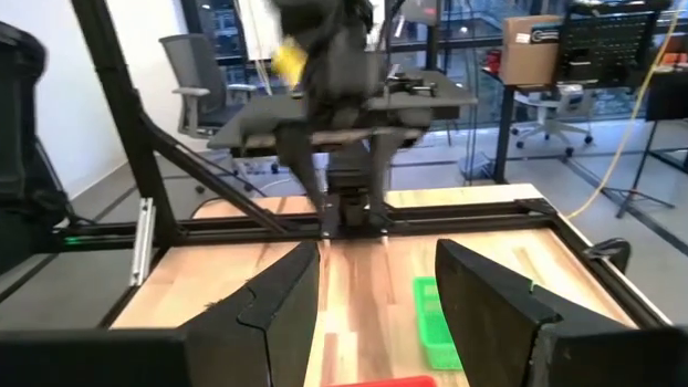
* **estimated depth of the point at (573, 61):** 1.9 meters
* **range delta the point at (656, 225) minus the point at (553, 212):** 1.4 meters
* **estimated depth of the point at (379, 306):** 0.5 meters
